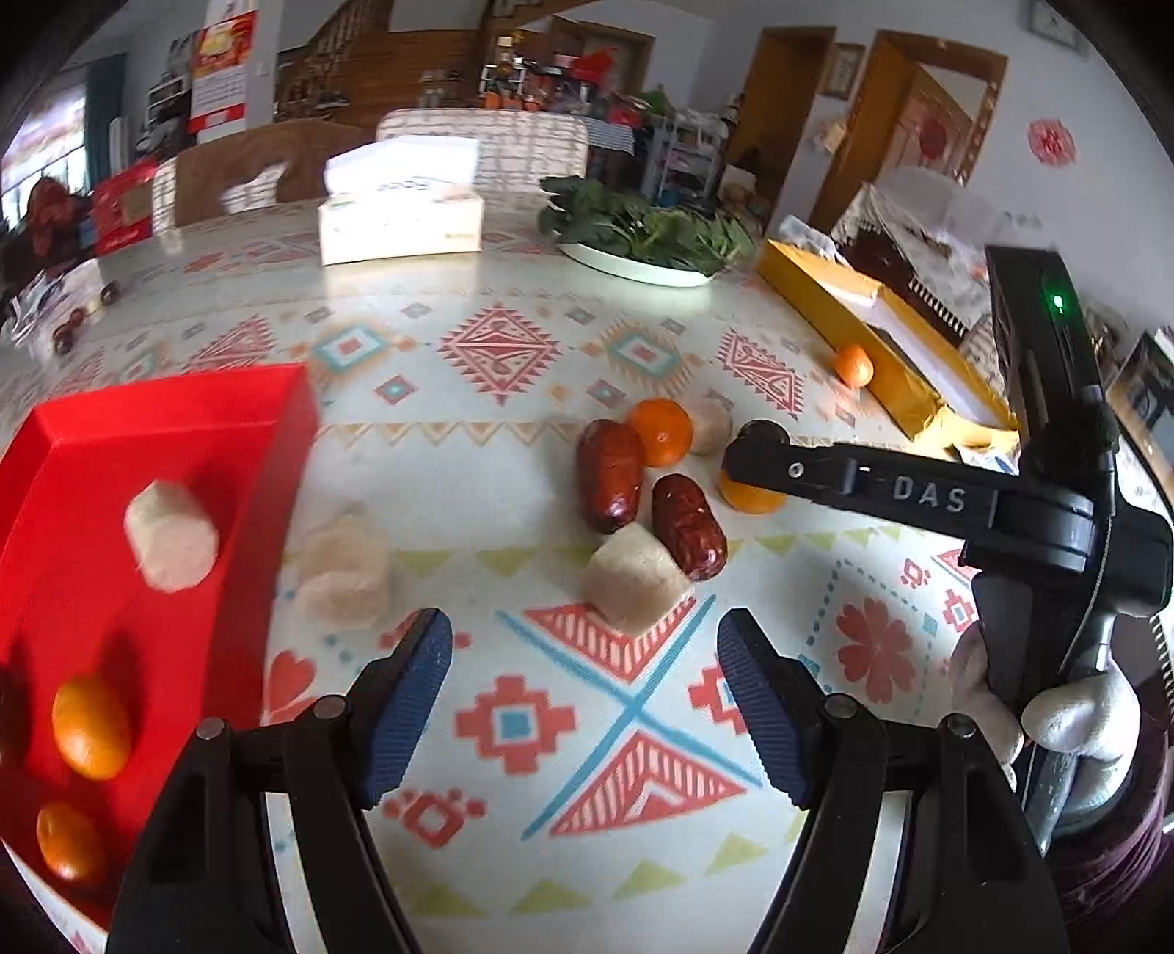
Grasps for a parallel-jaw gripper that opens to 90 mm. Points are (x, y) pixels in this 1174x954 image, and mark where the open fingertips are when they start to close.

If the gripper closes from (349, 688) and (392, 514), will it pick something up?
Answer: Yes

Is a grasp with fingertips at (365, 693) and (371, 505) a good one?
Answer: Yes

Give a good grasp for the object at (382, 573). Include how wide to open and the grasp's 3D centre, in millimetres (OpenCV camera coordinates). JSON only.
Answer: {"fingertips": [[293, 587], [423, 601]], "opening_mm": 50, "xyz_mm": [-79, 34, 137]}

